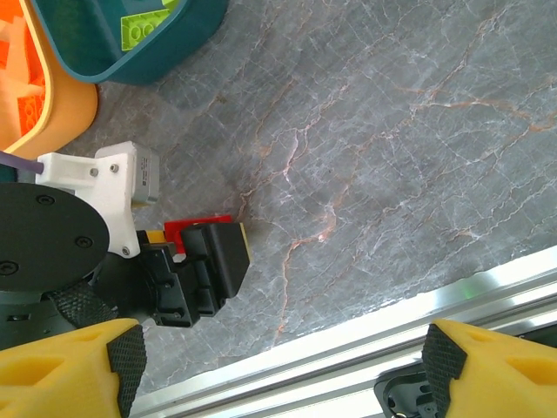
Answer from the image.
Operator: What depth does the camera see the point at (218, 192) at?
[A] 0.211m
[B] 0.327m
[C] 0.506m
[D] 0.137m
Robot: B
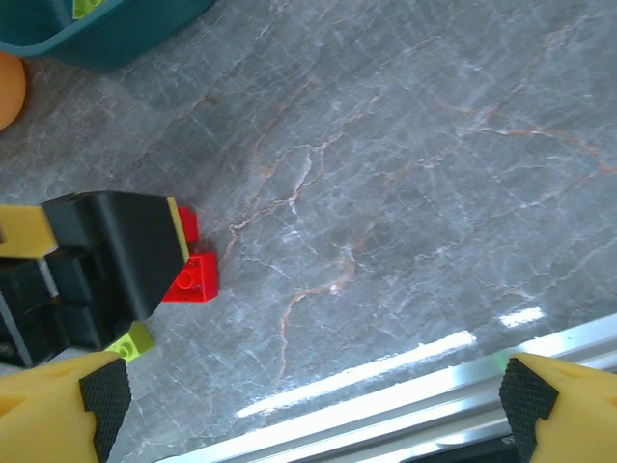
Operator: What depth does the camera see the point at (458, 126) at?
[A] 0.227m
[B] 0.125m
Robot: A
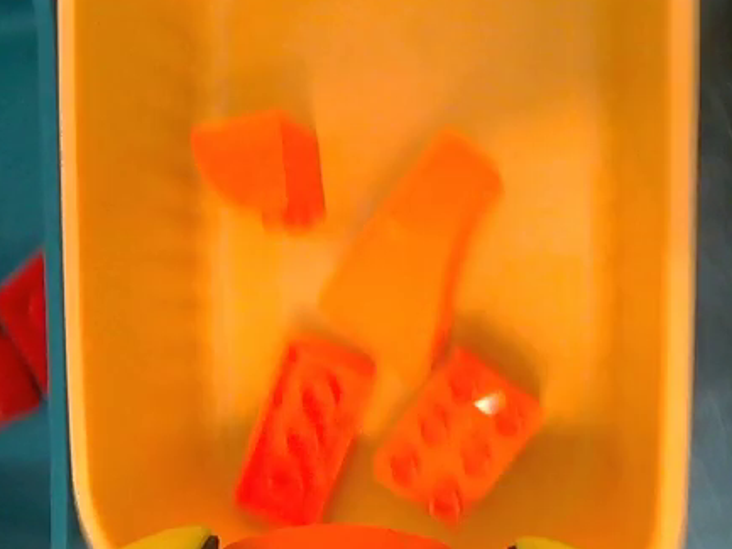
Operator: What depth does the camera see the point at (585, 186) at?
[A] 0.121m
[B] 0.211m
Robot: B
